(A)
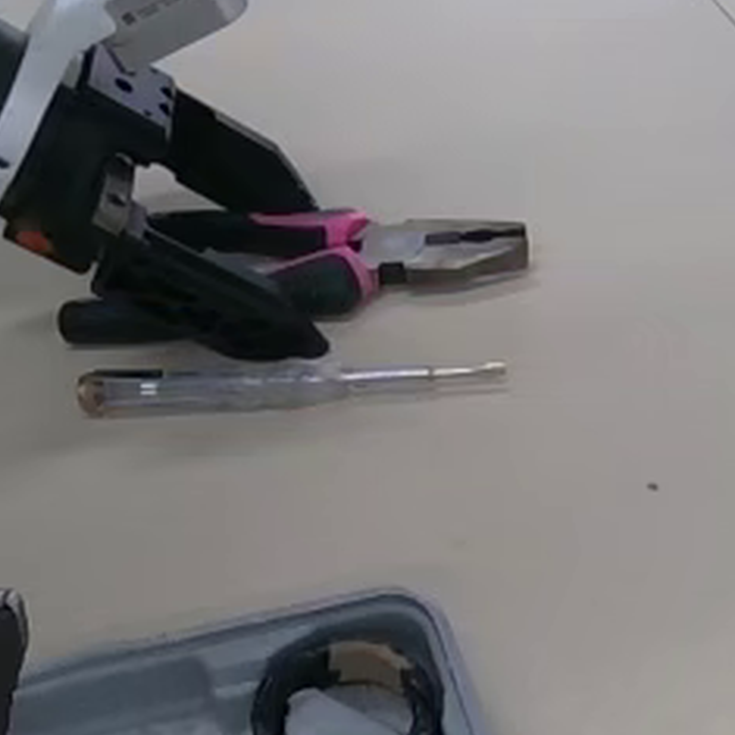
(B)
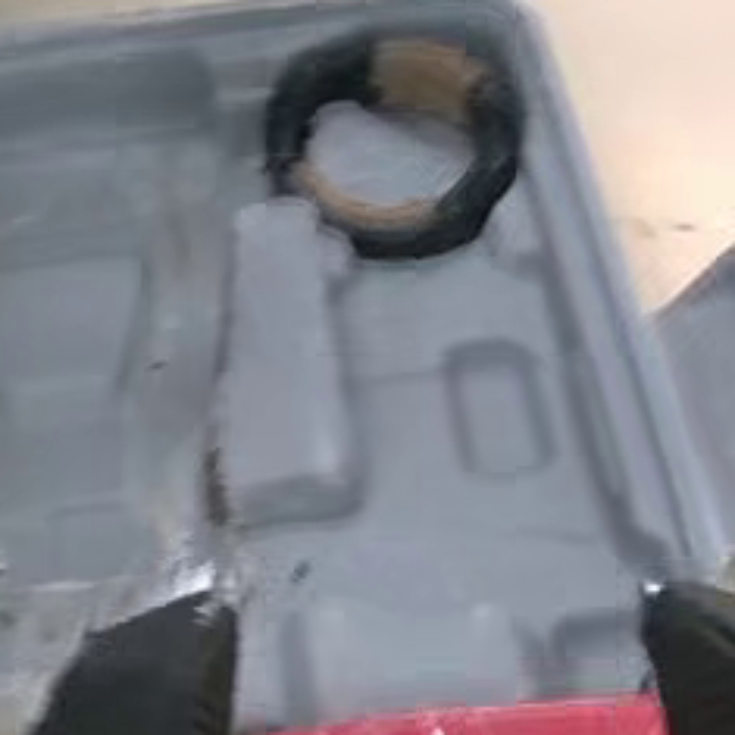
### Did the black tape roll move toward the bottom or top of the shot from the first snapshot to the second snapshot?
top

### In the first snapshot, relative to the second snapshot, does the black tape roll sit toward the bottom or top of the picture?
bottom

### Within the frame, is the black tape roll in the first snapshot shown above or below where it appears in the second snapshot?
below

